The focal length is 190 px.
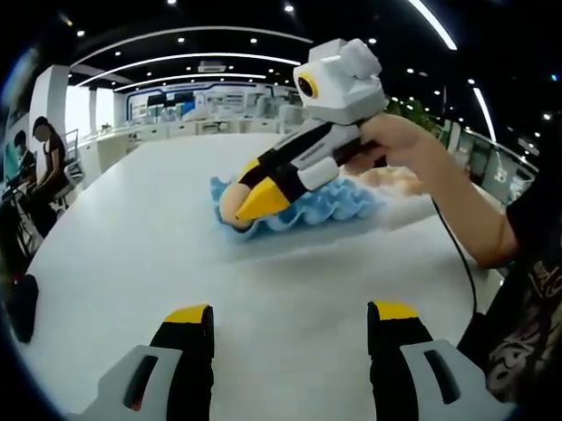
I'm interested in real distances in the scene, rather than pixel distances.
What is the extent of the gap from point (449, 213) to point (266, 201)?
0.22 m

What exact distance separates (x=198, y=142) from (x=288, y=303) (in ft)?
2.57

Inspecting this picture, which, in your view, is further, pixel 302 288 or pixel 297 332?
pixel 302 288

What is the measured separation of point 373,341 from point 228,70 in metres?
6.42

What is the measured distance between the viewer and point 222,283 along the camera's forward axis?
15.1cm

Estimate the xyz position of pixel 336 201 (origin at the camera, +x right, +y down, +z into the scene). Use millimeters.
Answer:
(76, -13, 255)

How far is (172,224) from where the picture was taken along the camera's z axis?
0.22 m

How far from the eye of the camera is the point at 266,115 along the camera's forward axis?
308.3 centimetres

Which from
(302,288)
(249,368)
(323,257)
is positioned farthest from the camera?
(323,257)

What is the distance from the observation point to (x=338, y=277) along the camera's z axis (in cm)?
16.7

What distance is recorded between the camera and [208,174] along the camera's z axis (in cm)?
38.3

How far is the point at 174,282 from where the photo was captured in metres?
0.14

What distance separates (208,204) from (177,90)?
21.732ft

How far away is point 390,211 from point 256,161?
0.677 feet

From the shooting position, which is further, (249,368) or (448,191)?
(448,191)

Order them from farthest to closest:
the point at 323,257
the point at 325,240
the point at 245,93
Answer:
the point at 245,93
the point at 325,240
the point at 323,257

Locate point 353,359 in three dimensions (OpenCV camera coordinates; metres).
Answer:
(0.049, 0.103, 0.096)

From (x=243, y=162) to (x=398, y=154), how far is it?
38.1 cm

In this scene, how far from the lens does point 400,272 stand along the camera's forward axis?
17.2 cm

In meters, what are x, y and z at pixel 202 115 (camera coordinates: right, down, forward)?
(-1.117, -1.354, 2.321)

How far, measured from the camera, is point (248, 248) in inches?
7.65

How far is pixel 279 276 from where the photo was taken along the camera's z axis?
0.17 meters

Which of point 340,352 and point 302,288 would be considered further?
point 302,288
